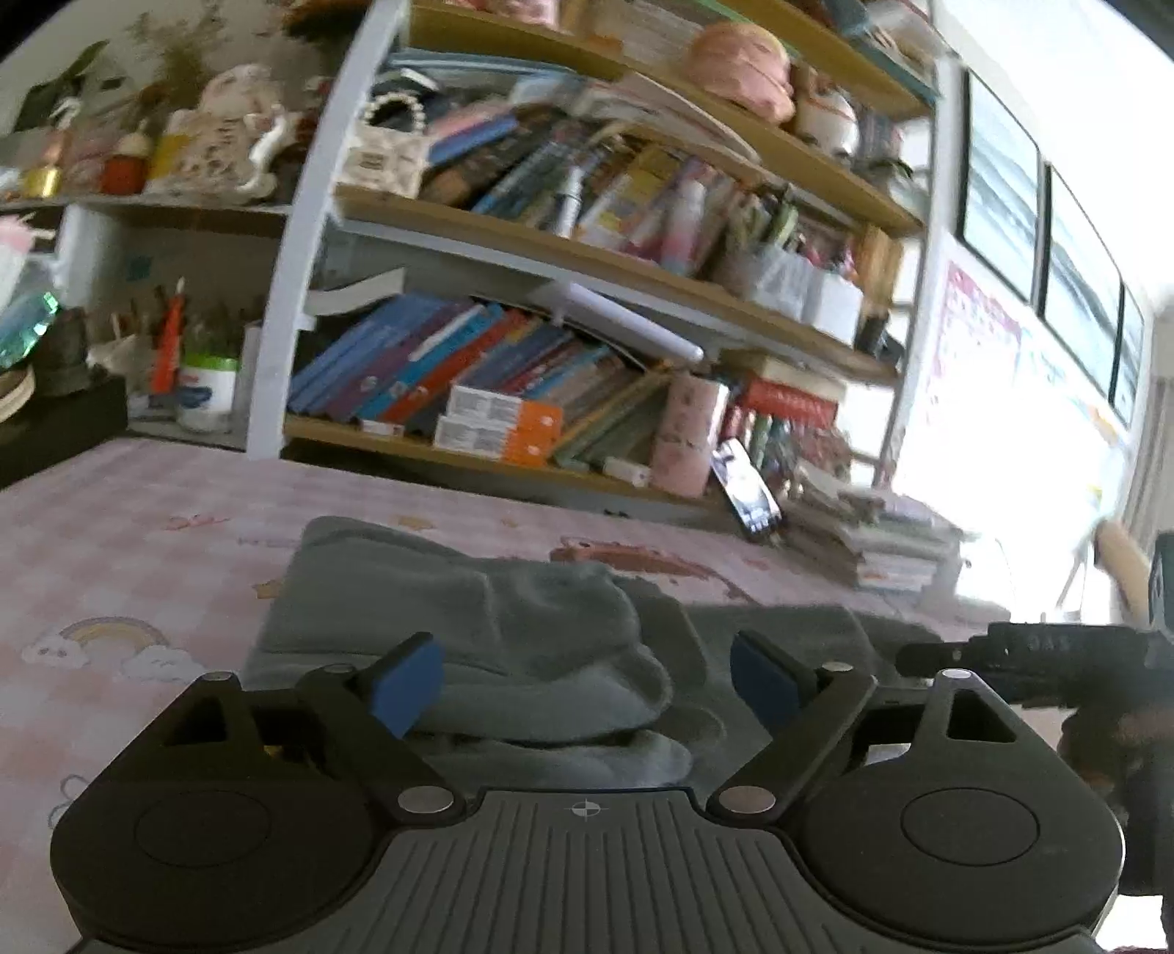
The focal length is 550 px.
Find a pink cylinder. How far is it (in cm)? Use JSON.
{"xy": [687, 439], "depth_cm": 74.0}
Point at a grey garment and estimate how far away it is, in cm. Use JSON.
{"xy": [580, 677], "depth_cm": 20.1}
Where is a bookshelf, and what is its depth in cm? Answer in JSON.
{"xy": [784, 160], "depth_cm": 70.3}
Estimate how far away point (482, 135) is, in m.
0.595
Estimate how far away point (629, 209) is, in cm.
70.0
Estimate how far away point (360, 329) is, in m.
0.640
